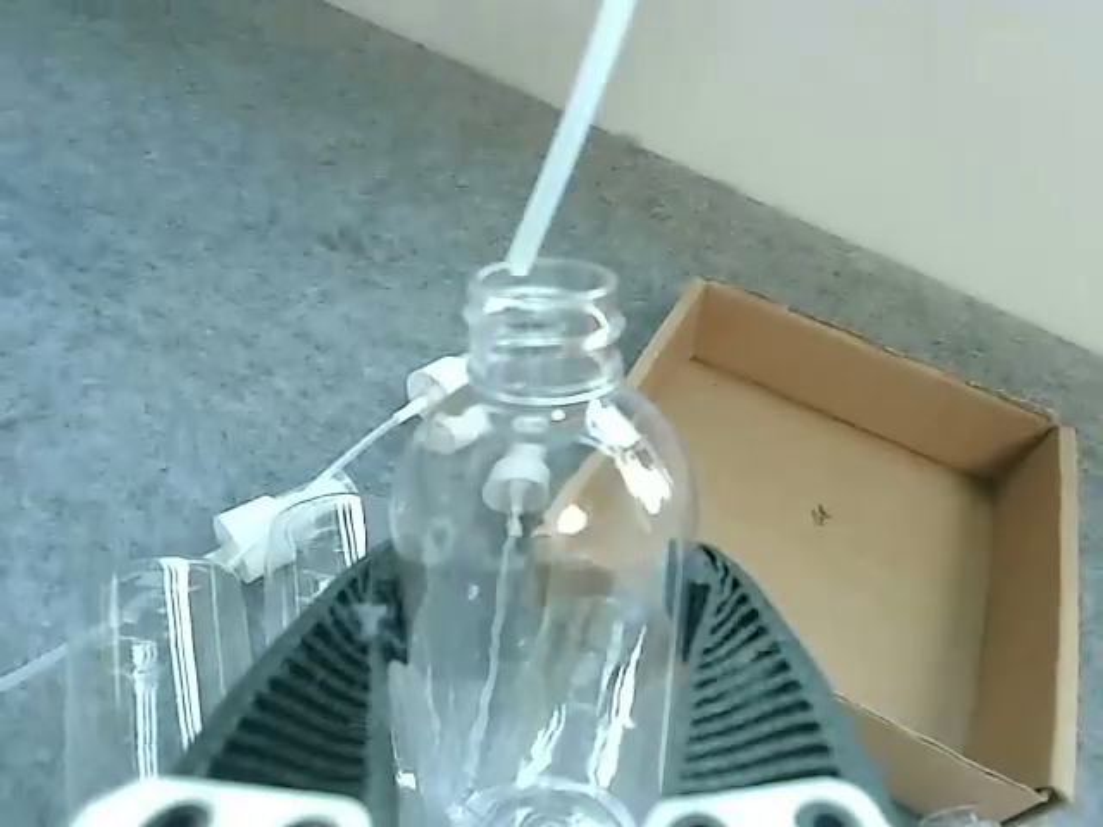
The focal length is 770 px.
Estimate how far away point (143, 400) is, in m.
0.283
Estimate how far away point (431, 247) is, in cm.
37.5
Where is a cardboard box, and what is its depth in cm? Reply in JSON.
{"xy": [893, 498], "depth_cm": 30.7}
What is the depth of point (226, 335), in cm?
31.3
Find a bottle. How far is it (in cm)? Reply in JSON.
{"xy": [514, 722], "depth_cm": 11.4}
